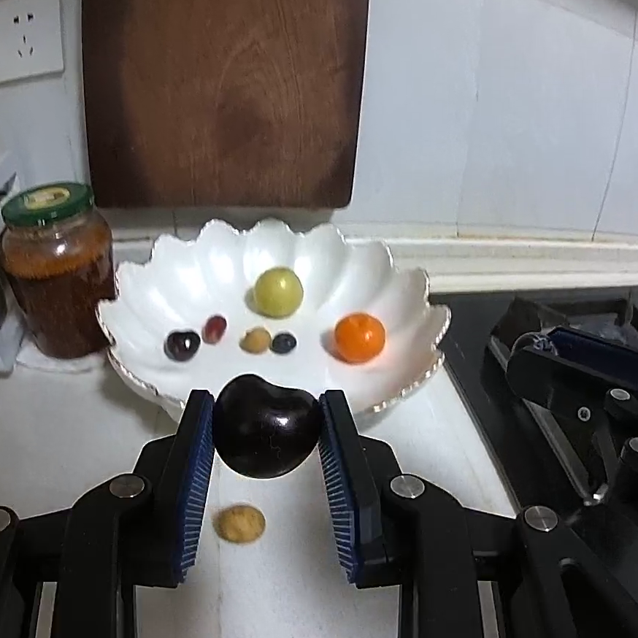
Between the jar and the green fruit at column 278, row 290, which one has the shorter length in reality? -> the green fruit
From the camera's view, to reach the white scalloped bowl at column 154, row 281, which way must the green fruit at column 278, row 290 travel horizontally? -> left
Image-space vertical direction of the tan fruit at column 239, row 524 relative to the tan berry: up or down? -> down
